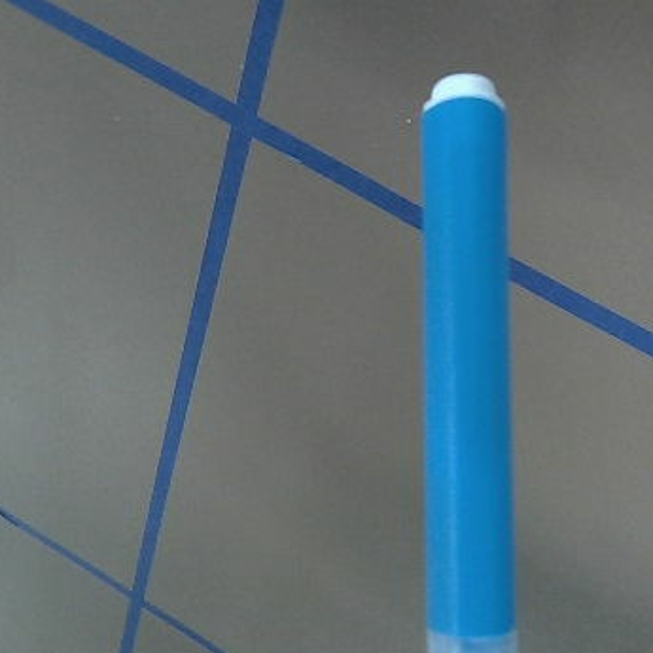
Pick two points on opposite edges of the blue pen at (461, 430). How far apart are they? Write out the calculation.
Actual size ≈ 1.4 cm
Edges: (427, 431), (510, 430)
Size in the image = √((510 - 427)² + (431 - 430)²) = 83 px
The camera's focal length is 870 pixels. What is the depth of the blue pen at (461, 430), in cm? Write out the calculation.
Distance from the camera = focal length · actual size / size in the image = 870 · 1.4 / 83 = 14.7 cm
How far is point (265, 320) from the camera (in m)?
0.42
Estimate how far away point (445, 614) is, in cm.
14.3
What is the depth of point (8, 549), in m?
0.67
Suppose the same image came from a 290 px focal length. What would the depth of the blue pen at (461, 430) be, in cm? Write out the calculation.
Distance from the camera = focal length · actual size / size in the image = 290 · 1.4 / 83 = 4.9 cm
